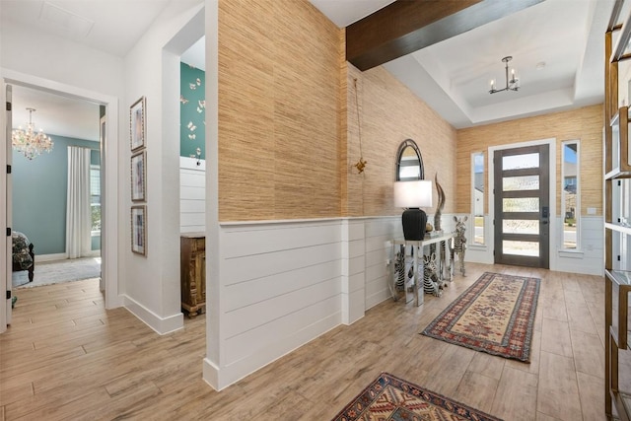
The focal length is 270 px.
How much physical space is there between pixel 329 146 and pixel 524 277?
4.05 metres

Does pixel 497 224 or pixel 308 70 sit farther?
pixel 497 224

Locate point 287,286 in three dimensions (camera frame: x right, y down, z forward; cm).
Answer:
(-22, 59, 211)

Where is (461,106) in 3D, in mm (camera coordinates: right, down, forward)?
(2596, -1836, 4832)

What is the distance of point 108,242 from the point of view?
3098 millimetres

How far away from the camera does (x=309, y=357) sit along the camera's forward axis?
6.65 feet

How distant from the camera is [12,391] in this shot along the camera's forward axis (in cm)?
167

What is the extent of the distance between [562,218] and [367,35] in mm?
4962

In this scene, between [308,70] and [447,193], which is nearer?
[308,70]

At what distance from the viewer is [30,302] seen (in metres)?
3.35

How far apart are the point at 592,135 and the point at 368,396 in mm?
5878

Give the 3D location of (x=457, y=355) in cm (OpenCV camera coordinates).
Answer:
(107, 109, 205)

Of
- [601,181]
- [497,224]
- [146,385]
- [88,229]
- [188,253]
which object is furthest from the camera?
[88,229]

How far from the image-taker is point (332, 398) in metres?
1.58

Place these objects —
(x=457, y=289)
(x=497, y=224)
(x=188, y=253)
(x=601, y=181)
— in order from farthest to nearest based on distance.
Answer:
(x=497, y=224) → (x=601, y=181) → (x=457, y=289) → (x=188, y=253)

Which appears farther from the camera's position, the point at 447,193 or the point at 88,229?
the point at 88,229

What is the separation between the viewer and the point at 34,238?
614cm

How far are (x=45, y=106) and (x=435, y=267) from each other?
692 centimetres

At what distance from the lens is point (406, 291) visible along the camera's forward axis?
3.23 meters

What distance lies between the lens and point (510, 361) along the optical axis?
6.45 feet

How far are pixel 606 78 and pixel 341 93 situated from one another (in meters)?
1.86

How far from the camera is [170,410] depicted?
1.49 metres

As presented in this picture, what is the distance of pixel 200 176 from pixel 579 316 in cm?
444
